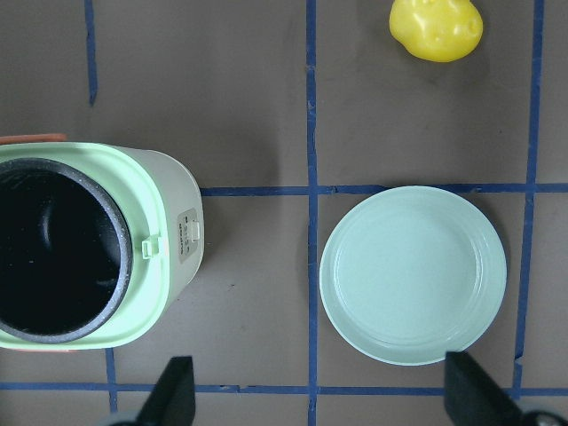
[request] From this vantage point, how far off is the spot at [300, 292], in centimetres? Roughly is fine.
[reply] 48 centimetres
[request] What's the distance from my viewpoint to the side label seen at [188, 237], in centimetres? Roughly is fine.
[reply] 38 centimetres
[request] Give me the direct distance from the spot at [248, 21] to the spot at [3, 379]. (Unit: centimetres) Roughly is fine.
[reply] 53 centimetres
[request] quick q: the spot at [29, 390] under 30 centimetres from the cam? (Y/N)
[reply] N
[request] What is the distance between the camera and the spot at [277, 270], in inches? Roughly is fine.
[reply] 19 inches
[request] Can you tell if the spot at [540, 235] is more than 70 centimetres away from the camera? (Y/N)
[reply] N
